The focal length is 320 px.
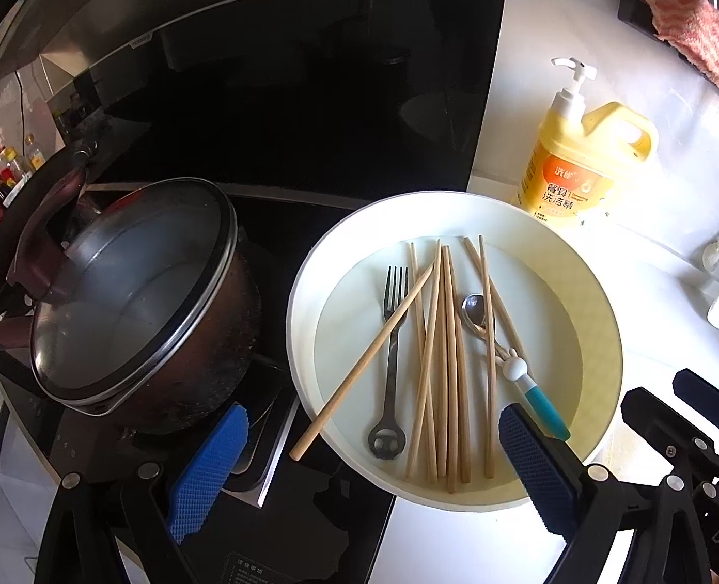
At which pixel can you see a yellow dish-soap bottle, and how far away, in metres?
[576, 162], 0.250 metres

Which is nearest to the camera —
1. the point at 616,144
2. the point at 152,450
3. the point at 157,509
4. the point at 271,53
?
the point at 157,509

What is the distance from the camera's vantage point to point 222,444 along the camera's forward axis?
8.3 cm

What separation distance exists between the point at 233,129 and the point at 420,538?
0.504 meters

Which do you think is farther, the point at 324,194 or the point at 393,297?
the point at 324,194

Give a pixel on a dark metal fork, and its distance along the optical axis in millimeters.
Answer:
[392,343], 272 millimeters

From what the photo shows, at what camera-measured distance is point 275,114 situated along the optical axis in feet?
1.099

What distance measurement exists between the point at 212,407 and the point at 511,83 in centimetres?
44.1

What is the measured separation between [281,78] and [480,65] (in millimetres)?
210

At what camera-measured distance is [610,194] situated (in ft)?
0.853

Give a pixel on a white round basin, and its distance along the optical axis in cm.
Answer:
(596, 343), 23.7 cm

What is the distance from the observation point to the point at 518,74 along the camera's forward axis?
0.270 meters

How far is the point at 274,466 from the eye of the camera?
0.235 meters

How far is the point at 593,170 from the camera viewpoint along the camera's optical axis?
24.6cm

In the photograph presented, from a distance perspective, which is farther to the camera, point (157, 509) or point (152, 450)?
point (152, 450)

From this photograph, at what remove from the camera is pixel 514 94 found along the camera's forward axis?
29.3 centimetres

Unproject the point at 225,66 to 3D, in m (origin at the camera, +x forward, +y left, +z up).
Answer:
(0.286, 0.162, 0.275)

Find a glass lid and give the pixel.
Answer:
(137,292)

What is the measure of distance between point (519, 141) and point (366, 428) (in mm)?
381

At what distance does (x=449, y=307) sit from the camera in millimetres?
285

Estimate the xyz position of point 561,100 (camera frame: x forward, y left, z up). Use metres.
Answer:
(0.222, -0.193, 0.194)
